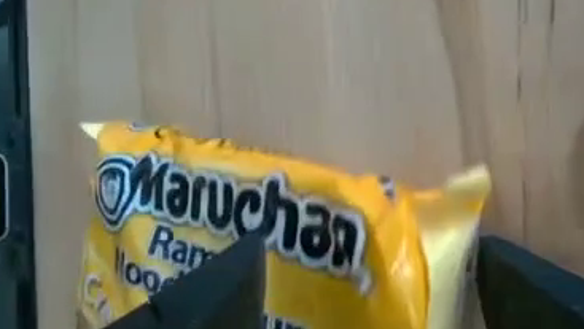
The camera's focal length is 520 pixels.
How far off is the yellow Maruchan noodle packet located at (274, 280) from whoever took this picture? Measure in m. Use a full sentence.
The camera is separated from the yellow Maruchan noodle packet located at (274, 280) by 0.113 metres.

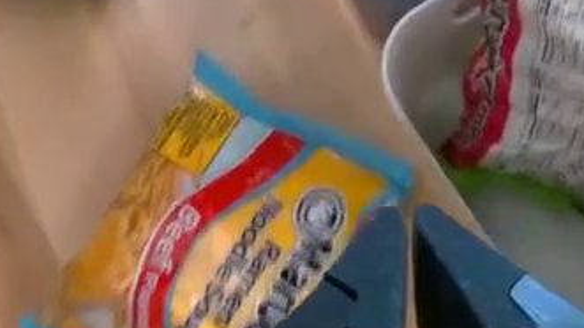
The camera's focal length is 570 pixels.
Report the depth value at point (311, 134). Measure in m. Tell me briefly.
The z-distance from the camera to point (311, 134) is 0.250 metres.

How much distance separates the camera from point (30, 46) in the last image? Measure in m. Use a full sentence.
Relative to the camera, point (30, 46) in the last image sits at a depth of 0.321 metres.

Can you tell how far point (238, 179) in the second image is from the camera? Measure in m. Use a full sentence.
Measured from the camera, point (238, 179) in the second image is 0.246 metres away.

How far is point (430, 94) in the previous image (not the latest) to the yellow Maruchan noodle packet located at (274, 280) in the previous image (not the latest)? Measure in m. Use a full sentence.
The segment joining point (430, 94) in the previous image (not the latest) and the yellow Maruchan noodle packet located at (274, 280) in the previous image (not the latest) has a length of 0.056 metres.

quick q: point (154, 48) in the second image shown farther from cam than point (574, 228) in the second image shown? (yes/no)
Yes

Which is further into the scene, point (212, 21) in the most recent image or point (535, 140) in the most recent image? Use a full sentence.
Measured from the camera, the farther of point (212, 21) in the most recent image and point (535, 140) in the most recent image is point (212, 21) in the most recent image.

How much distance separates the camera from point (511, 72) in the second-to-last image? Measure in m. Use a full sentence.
Along the camera's viewing axis, point (511, 72) in the second-to-last image is 0.108 metres out.

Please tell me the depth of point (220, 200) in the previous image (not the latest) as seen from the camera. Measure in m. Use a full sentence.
Point (220, 200) in the previous image (not the latest) sits 0.125 metres from the camera.

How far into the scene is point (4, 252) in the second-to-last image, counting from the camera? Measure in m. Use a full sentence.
Point (4, 252) in the second-to-last image is at a depth of 0.265 metres.

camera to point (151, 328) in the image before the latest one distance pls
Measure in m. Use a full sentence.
Point (151, 328) in the image before the latest one lies at roughly 0.068 metres from the camera.

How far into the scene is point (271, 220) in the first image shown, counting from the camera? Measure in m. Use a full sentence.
Seen from the camera, point (271, 220) in the first image shown lies at a depth of 0.115 metres.

